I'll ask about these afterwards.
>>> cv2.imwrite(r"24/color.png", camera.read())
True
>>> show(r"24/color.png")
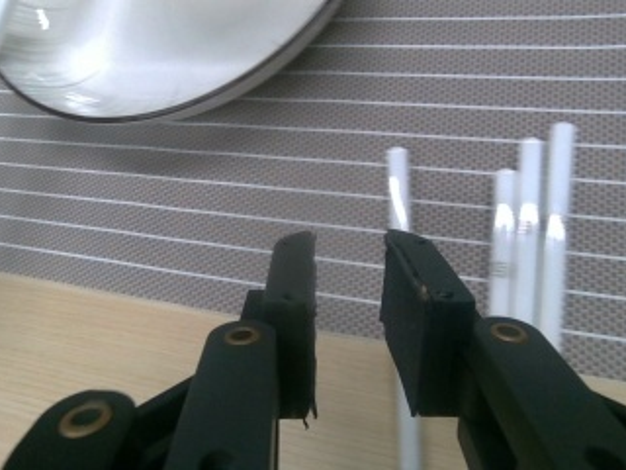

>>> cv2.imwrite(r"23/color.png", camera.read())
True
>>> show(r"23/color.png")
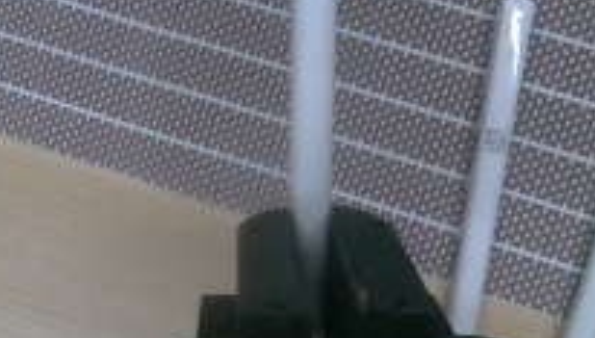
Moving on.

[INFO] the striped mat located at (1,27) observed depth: 164 mm
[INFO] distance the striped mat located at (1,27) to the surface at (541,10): 137 mm
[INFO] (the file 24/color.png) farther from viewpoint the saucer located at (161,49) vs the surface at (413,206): the saucer located at (161,49)
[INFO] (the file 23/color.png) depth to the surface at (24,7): 164 mm
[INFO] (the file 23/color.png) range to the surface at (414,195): 159 mm
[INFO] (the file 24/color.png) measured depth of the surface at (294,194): 166 mm
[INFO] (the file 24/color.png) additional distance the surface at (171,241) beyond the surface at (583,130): 27 mm
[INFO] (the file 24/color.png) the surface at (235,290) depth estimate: 163 mm
